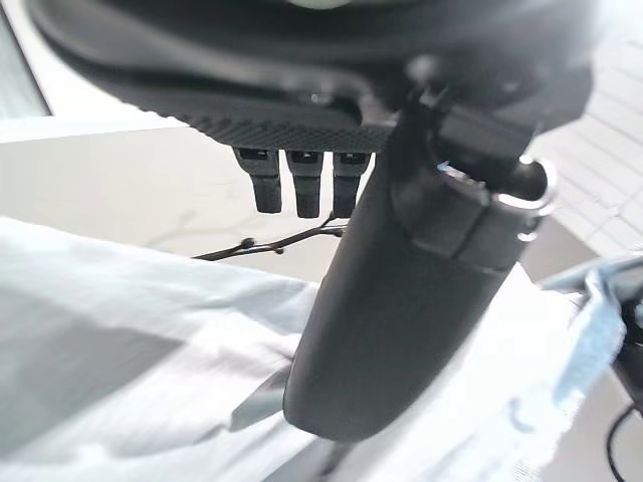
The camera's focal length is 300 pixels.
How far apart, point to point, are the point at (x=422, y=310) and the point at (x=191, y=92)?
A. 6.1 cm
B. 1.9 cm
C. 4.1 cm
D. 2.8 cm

A. 6.1 cm

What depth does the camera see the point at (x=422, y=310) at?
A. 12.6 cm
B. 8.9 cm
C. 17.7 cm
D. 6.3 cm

D. 6.3 cm

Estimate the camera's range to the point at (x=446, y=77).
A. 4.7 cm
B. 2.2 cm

A. 4.7 cm

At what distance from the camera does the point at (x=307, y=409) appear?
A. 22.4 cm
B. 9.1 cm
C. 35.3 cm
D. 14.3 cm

B. 9.1 cm

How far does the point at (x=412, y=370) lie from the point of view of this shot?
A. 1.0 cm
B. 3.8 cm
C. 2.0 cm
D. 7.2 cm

D. 7.2 cm

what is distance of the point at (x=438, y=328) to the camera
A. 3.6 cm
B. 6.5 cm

B. 6.5 cm

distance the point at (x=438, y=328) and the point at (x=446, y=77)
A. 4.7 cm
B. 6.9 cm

A. 4.7 cm

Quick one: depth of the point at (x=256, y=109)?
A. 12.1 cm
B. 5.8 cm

B. 5.8 cm

